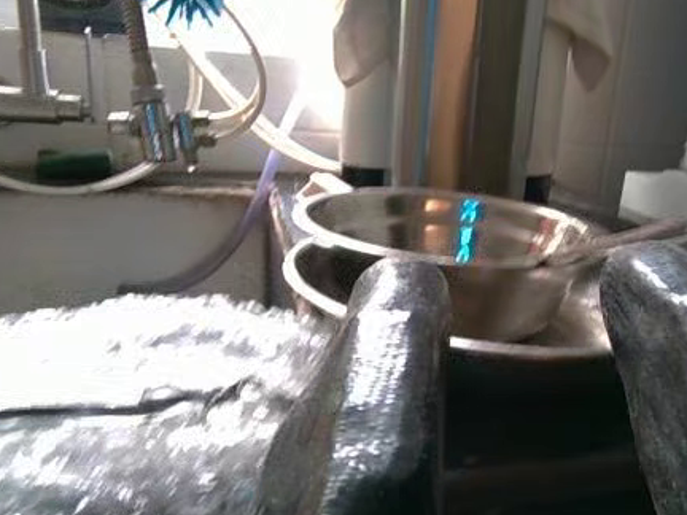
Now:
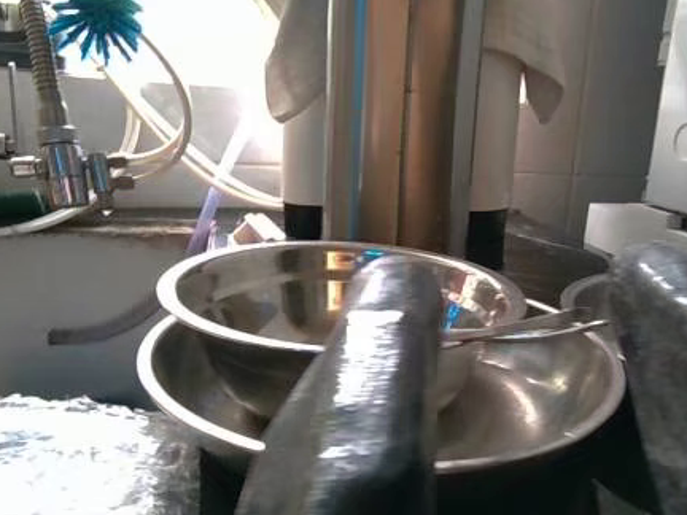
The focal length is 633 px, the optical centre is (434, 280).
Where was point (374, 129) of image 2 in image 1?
[443, 92]
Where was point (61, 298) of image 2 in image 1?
[130, 254]
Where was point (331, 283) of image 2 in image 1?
[428, 227]
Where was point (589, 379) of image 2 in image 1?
hidden
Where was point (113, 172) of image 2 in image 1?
[197, 131]
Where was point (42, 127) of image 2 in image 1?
[135, 87]
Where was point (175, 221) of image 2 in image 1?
[236, 183]
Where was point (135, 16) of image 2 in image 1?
out of view
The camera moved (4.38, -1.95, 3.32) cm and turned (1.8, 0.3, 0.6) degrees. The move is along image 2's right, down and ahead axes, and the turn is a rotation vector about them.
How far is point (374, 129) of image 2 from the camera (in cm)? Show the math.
Match in image 1: (443, 92)
Lens distortion: small
Corrected for the turn = (443, 92) rotated by (-1.8, -0.3, -0.6) degrees = (438, 113)
Disparity in x = 438 - 374 = 64 px
Pixels from centre = 438 - 434 = 4 px
Depth = (focal length * move right - pixels from centre * move ahead) / disparity = (633 * 4.38 - 4 * 3.32) / 64 = (2772.54 - 13.28) / 64 = 2759.26 / 64 = 43.1 cm
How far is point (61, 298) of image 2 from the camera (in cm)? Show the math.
Match in image 1: (130, 254)
Lens distortion: small
Corrected for the turn = (130, 254) rotated by (-1.8, -0.3, -0.6) degrees = (126, 277)
Disparity in x = 126 - 61 = 65 px
Pixels from centre = 126 - 434 = -308 px
Depth = (focal length * move right - pixels from centre * move ahead) / disparity = (633 * 4.38 - (-308) * 3.32) / 65 = (2772.54 - (-1022.56)) / 65 = 3795.1 / 65 = 58.4 cm
